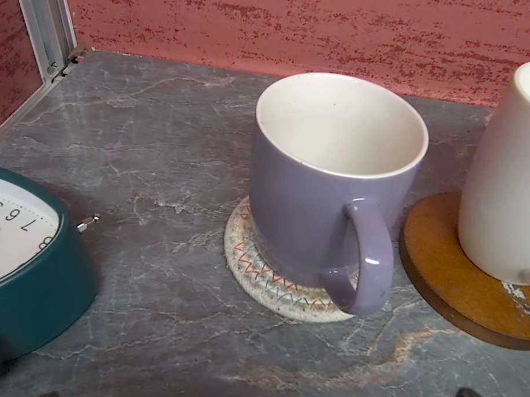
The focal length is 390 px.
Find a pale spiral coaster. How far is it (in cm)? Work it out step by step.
Position in the image: (303, 304)
Opposite edges: (227, 222), (315, 322)
Size in pixels = √((315 − 227)² + (322 − 222)²) = 133 px
Physical size ≈ 8.1 cm
Distance from the camera = focal length × physical size ÷ size in pixels = 390 × 8.1 ÷ 133 = 23.8 cm
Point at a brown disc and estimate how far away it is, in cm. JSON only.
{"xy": [512, 316], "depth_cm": 21.9}
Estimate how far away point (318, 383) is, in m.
0.198
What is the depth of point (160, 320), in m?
0.215
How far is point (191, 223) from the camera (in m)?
0.266
